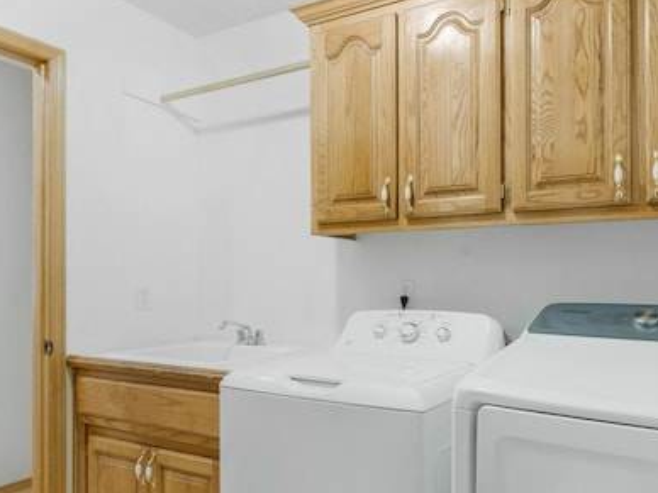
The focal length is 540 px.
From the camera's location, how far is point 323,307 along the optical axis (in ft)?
7.94

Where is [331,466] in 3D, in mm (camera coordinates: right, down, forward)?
(10, 564, 1350)

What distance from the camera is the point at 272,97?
8.71 feet

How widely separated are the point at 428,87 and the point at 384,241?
27.3 inches

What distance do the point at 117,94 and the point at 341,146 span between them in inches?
46.5

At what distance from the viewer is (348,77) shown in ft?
6.52

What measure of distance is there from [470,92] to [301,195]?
1030mm

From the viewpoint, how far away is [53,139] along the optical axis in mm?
2339

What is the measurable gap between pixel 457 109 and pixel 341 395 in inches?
39.0

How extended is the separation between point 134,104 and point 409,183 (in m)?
1.48

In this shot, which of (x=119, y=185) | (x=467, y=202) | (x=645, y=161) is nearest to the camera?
(x=645, y=161)

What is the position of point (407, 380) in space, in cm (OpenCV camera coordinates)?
(21, 35, 135)

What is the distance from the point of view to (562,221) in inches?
60.4

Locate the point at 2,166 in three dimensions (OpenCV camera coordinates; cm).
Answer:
(-184, -44, 337)

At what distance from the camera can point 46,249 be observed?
7.59 ft

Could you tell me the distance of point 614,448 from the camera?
31.6 inches

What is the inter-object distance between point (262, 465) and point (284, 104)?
169 centimetres

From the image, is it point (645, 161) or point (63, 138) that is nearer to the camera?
point (645, 161)

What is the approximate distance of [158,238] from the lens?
2.68 m

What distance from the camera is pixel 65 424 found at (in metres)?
2.29

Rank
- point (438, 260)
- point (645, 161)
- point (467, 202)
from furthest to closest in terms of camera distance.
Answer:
1. point (438, 260)
2. point (467, 202)
3. point (645, 161)

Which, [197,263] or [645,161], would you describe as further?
[197,263]

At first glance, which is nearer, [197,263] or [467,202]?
[467,202]
